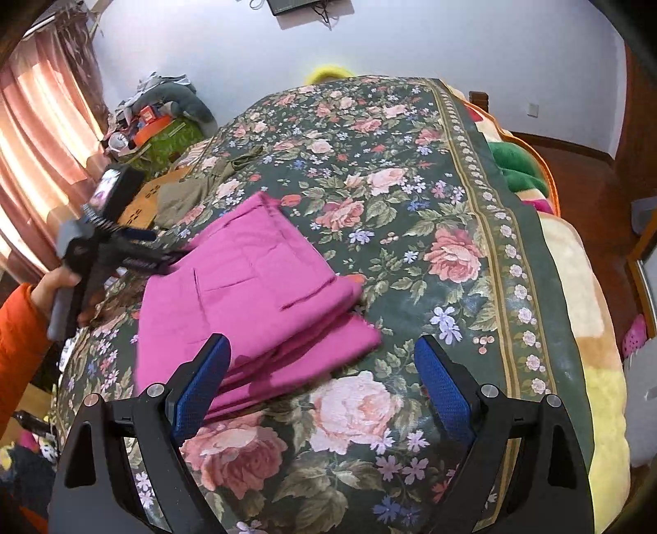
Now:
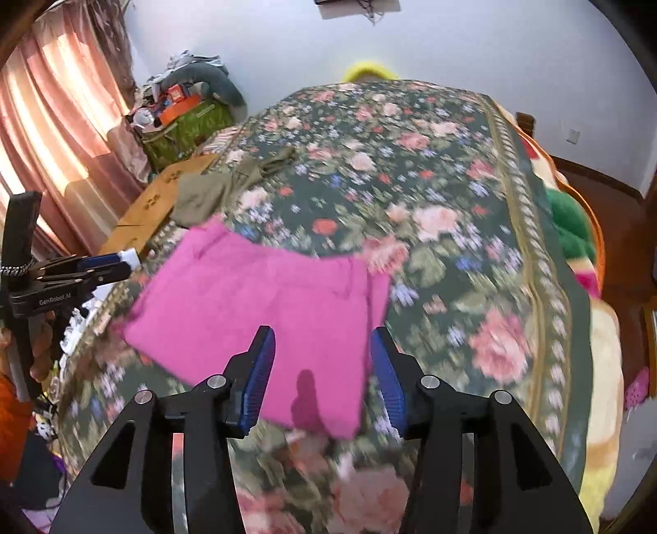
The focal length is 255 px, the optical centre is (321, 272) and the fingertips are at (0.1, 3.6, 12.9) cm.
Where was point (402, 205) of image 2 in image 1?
[357, 174]
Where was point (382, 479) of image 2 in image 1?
[362, 388]
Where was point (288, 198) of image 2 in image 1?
[257, 182]
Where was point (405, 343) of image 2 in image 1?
[368, 272]
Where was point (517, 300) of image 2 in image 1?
[463, 219]
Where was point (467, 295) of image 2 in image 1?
[417, 225]
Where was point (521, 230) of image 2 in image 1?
[464, 173]
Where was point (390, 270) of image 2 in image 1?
[350, 223]
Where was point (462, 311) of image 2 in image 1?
[413, 236]
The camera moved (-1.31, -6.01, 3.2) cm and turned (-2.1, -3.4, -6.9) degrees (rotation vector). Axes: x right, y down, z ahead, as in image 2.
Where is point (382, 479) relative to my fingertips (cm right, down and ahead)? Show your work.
Same point in image 1: (362, 388)
Lens distortion: too large to triangulate
Estimated depth ≈ 11.5 cm
Right of the camera ≈ 3.7 cm
Down from the camera ≈ 12.8 cm
Offset = (right, down, depth) - fingertips = (3.7, 12.8, 11.5) - (0.1, 3.6, 12.9) = (3.6, 9.2, -1.4) cm
Between the fingers? no
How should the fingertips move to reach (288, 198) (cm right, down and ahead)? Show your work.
Same point in image 1: (257, 182)
Lens distortion: too large to triangulate
Estimated depth ≈ 32.9 cm
Right of the camera ≈ -4.4 cm
Down from the camera ≈ -9.9 cm
Offset = (right, down, depth) - fingertips = (-4.4, -9.9, 32.9) - (0.1, 3.6, 12.9) = (-4.5, -13.5, 20.0) cm
Between the fingers? no
